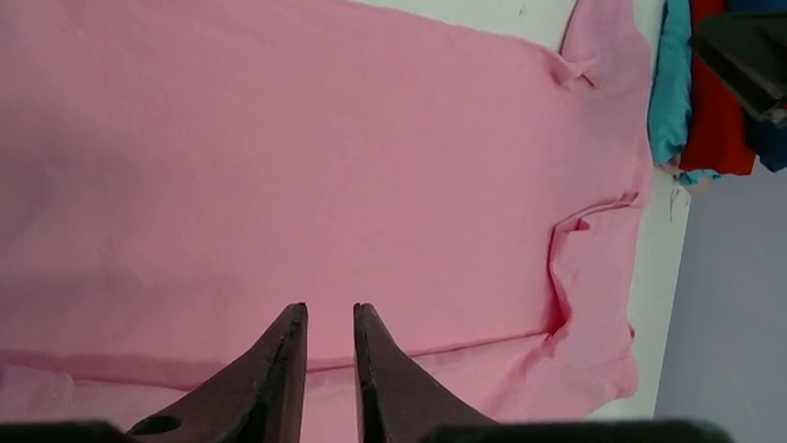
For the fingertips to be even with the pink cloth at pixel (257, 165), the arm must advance 9.4 centimetres.
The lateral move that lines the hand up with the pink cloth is 3.7 centimetres to the left.
